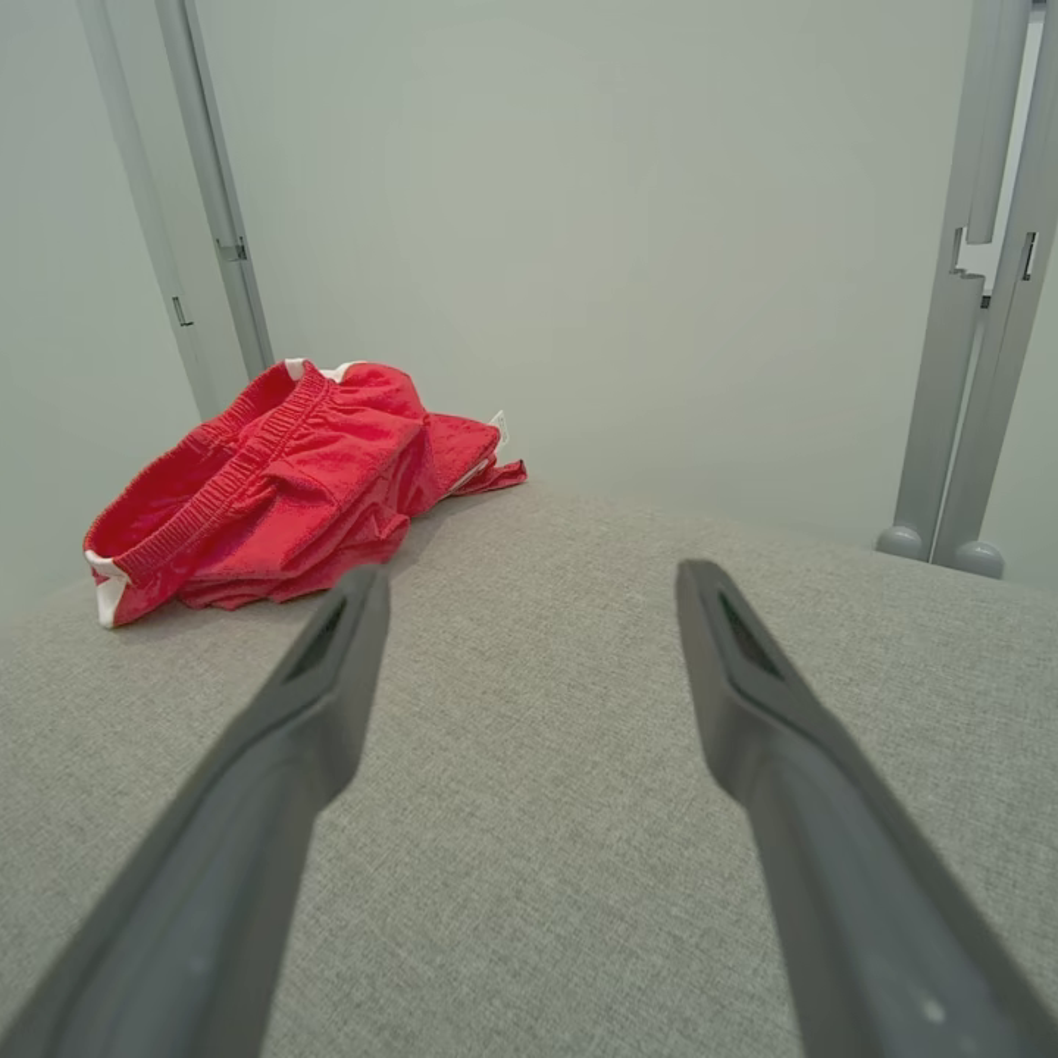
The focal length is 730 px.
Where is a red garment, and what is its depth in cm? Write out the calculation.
Pixel: (279, 497)
Opposite edges: (99, 597), (424, 409)
Size in pixels = √((424 − 99)² + (597 − 409)²) = 375 px
Actual size ≈ 21.8 cm
Depth = focal length × actual size / size in pixels = 730 × 21.8 / 375 = 42.4 cm
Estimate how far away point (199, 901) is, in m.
0.061
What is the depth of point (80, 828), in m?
0.282
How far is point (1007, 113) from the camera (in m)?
0.516
